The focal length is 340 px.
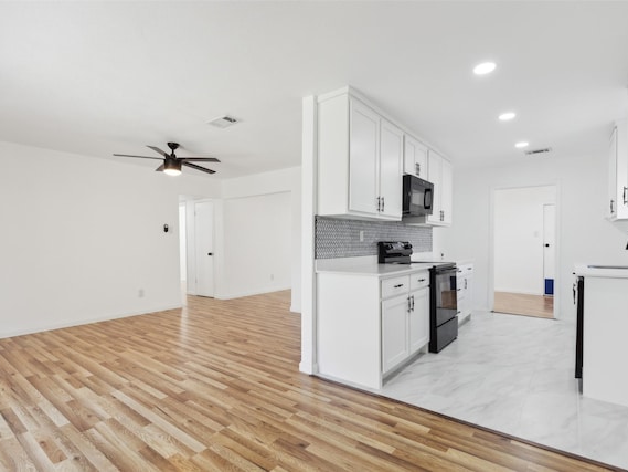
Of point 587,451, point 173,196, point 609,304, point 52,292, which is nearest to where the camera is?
point 587,451

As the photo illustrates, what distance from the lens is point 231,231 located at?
6.98 metres

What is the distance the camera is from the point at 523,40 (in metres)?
2.13

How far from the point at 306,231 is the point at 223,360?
1503 millimetres

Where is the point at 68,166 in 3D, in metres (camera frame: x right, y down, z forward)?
(-3.47, -0.99, 4.86)

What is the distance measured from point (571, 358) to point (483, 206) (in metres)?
3.02

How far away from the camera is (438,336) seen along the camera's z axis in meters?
3.45

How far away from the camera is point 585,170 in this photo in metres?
4.88

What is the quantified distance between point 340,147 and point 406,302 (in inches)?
57.6

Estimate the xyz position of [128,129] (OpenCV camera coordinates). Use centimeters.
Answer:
(-209, -120, 386)

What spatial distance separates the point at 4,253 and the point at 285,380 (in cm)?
404

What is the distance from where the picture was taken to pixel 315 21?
197 cm

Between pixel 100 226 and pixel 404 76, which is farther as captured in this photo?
pixel 100 226

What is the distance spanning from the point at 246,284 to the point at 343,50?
5736 mm

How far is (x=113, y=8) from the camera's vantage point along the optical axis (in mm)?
1859

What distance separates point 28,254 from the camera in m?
4.47

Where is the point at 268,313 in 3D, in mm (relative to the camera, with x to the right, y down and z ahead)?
(-724, 1240, 5458)

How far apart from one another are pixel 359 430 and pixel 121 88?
3136mm

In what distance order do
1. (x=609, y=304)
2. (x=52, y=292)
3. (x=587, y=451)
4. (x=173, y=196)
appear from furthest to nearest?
(x=173, y=196) → (x=52, y=292) → (x=609, y=304) → (x=587, y=451)

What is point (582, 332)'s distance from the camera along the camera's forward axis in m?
2.53

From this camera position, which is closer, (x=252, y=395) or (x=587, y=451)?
(x=587, y=451)

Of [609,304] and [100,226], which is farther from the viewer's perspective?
[100,226]

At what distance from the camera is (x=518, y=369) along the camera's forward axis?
2.99 metres
